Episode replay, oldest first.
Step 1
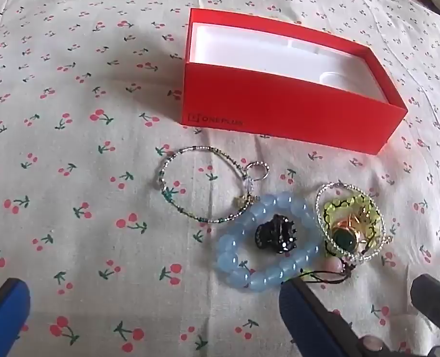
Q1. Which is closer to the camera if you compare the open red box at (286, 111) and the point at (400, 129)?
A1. the open red box at (286, 111)

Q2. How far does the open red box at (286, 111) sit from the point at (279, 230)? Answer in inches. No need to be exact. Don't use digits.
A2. three inches

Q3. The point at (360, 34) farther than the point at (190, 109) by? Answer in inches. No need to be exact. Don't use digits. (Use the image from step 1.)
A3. six inches

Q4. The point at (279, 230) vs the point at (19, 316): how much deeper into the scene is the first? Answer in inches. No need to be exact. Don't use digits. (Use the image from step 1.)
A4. four inches

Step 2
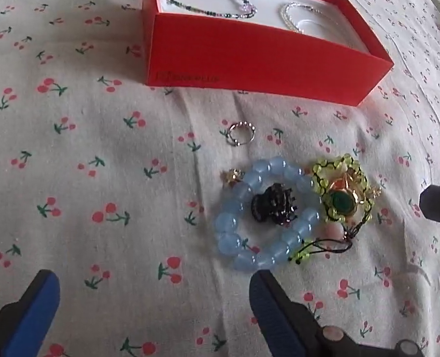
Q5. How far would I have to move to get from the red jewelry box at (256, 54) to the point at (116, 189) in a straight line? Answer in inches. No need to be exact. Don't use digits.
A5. four inches

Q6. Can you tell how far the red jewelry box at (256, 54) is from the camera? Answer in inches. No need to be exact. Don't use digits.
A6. six inches

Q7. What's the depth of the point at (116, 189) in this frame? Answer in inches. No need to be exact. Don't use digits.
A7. five inches

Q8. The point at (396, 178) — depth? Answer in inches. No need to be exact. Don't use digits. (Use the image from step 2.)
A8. eight inches

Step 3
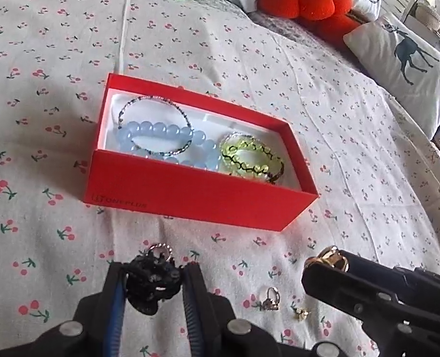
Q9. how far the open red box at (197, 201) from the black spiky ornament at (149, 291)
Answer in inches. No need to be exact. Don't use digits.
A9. four inches

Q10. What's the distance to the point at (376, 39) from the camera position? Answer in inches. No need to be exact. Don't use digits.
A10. twenty-eight inches

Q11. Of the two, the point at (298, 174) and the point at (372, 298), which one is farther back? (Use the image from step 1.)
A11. the point at (298, 174)

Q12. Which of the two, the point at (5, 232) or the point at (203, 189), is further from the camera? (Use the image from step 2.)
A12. the point at (203, 189)

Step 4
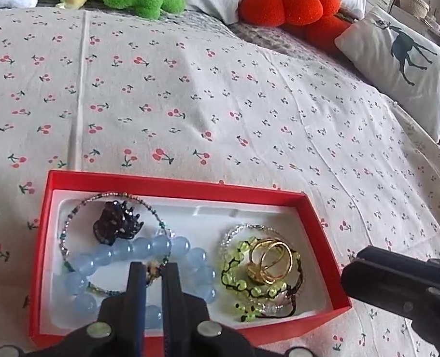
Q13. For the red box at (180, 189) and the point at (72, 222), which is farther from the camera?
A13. the red box at (180, 189)

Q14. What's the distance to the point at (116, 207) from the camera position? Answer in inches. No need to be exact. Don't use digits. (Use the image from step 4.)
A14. five inches

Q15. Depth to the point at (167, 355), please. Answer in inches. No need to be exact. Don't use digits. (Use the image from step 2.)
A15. four inches

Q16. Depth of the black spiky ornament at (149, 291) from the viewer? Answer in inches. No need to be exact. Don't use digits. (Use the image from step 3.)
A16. four inches

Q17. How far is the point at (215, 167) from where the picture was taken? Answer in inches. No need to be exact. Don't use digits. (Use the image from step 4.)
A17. ten inches

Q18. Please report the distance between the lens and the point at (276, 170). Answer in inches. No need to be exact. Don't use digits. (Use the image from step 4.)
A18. eleven inches

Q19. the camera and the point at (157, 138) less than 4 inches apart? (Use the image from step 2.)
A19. no

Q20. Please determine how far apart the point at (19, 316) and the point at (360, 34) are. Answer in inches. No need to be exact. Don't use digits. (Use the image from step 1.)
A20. eighteen inches

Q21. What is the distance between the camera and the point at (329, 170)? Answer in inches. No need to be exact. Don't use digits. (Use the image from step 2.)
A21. seven inches

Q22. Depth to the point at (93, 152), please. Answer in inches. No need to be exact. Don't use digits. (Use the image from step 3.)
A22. six inches

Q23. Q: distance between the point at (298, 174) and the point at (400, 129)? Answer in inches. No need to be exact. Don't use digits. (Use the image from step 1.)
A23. six inches

